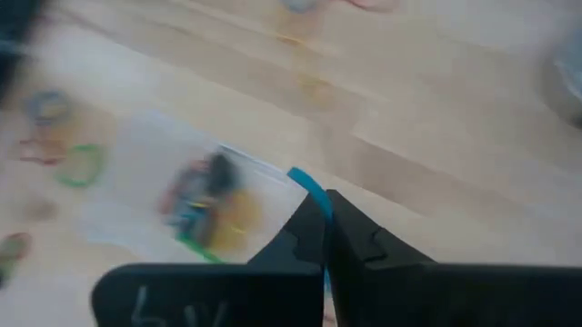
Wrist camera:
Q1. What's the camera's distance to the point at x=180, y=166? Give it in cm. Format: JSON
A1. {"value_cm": 36.5}

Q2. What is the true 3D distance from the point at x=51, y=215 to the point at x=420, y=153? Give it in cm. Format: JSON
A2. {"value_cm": 47.0}

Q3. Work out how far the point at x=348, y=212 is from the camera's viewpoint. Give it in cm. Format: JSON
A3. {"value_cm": 9.0}

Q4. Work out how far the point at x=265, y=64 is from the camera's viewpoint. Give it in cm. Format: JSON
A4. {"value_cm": 36.7}

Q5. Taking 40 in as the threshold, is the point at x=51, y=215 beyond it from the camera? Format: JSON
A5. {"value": false}

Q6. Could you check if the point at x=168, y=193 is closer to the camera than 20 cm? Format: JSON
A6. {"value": false}

